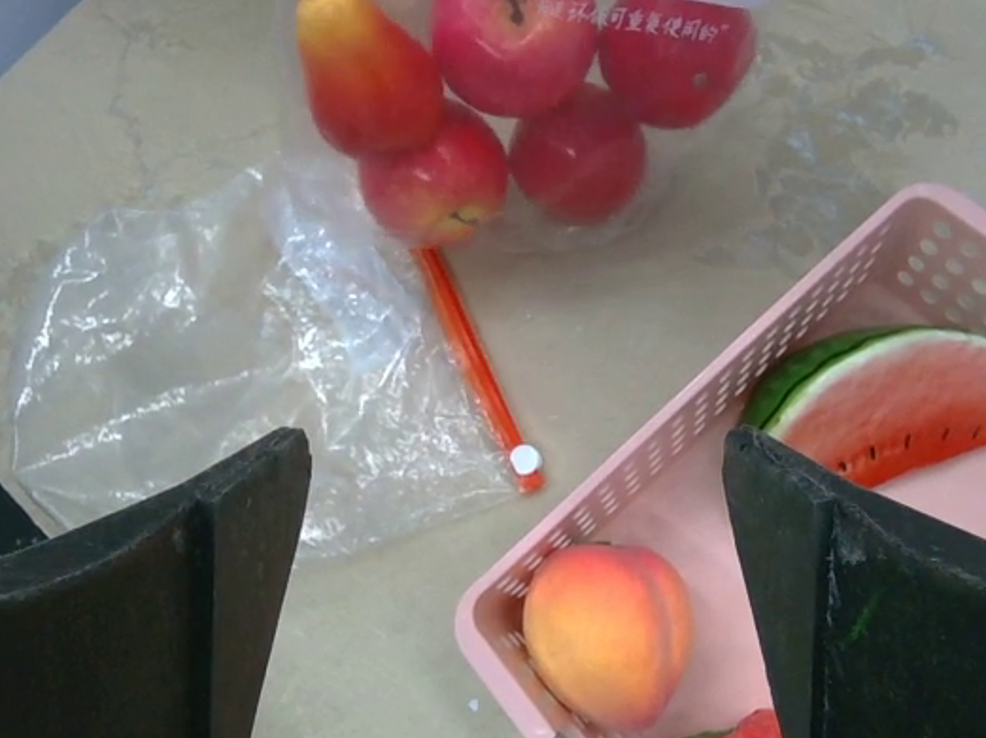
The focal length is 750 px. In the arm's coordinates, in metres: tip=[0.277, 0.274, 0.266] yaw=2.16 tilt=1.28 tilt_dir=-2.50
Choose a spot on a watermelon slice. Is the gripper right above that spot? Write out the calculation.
Watermelon slice: pixel (905, 401)
Spot straight below the gripper: (590, 557)
Gap right in the picture ≈ 0.146 m
Gap up in the picture ≈ 0.069 m
Picture right, in the arm's axes = (cos(yaw), sin(yaw)) = (cos(2.16), sin(2.16)) = (-0.556, 0.831)
Picture up, in the arm's axes = (-sin(yaw), cos(yaw)) = (-0.831, -0.556)
Move = gap right × picture right + gap up × picture up = 0.146 × (-0.556, 0.831) + 0.069 × (-0.831, -0.556) = (-0.139, 0.083) m
Goal = tip + move = (0.277, 0.274) + (-0.139, 0.083) = (0.138, 0.357) m
Length of the move = √((-0.139)² + 0.083²) = 0.162 m
Lined up (within 0.02 m)? 0.162 ≥ 0.02, so no
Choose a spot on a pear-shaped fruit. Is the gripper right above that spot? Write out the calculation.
Pear-shaped fruit: pixel (367, 72)
Spot straight below the gripper: (590, 557)
Gap right in the picture ≈ -0.081 m
Gap up in the picture ≈ 0.196 m
Picture right, in the arm's axes = (cos(yaw), sin(yaw)) = (cos(2.16), sin(2.16)) = (-0.556, 0.831)
Picture up, in the arm's axes = (-sin(yaw), cos(yaw)) = (-0.831, -0.556)
Move = gap right × picture right + gap up × picture up = -0.081 × (-0.556, 0.831) + 0.196 × (-0.831, -0.556) = (-0.118, -0.176) m
Goal = tip + move = (0.277, 0.274) + (-0.118, -0.176) = (0.159, 0.098) m
Length of the move = √((-0.118)² + (-0.176)²) = 0.212 m
Lined up (within 0.02 m)? 0.212 ≥ 0.02, so no
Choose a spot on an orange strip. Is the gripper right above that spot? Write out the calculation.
Orange strip: pixel (480, 365)
Spot straight below the gripper: (590, 557)
Gap right in the picture ≈ -0.062 m
Gap up in the picture ≈ 0.115 m
Picture right, in the arm's axes = (cos(yaw), sin(yaw)) = (cos(2.16), sin(2.16)) = (-0.556, 0.831)
Picture up, in the arm's axes = (-sin(yaw), cos(yaw)) = (-0.831, -0.556)
Move = gap right × picture right + gap up × picture up = -0.062 × (-0.556, 0.831) + 0.115 × (-0.831, -0.556) = (-0.061, -0.115) m
Goal = tip + move = (0.277, 0.274) + (-0.061, -0.115) = (0.216, 0.159) m
Length of the move = √((-0.061)² + (-0.115)²) = 0.130 m
Lined up (within 0.02 m)? 0.130 ≥ 0.02, so no
